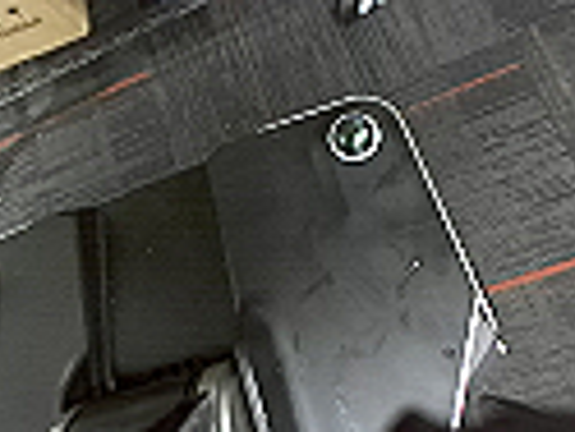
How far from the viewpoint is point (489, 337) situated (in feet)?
1.222

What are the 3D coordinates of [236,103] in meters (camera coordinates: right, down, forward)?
(-0.098, -0.219, 0.783)

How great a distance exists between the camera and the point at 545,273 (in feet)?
2.064

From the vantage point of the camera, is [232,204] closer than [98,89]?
Yes

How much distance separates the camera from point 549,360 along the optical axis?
61.5 centimetres

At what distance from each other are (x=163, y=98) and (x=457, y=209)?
0.601 metres

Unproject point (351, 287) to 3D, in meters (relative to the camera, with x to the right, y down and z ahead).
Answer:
(0.064, 0.071, 0.400)

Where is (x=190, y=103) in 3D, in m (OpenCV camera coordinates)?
(-0.193, -0.226, 0.803)

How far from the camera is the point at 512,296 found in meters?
0.635

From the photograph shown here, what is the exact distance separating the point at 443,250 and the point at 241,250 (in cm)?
20.8

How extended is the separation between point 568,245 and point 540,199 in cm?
8.1

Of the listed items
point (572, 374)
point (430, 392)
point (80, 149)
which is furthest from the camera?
point (80, 149)

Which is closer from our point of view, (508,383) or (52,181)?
(508,383)

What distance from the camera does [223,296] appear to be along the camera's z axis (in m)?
0.461

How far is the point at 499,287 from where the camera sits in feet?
2.104

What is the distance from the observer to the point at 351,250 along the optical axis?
0.409 meters

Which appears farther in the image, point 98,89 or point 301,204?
point 98,89

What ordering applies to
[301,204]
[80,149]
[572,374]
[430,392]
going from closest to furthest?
[430,392] < [301,204] < [572,374] < [80,149]

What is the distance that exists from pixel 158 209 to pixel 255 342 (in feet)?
0.759

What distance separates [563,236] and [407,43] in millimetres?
416

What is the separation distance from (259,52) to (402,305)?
23.35 inches

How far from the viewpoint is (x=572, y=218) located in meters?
0.630

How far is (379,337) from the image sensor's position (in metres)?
0.382
